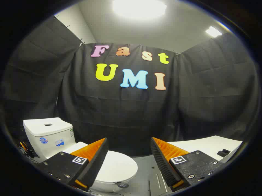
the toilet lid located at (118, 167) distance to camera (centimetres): 32
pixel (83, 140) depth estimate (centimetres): 97
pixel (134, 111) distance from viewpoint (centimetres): 109
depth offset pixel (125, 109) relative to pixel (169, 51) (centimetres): -18
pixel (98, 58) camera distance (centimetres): 110
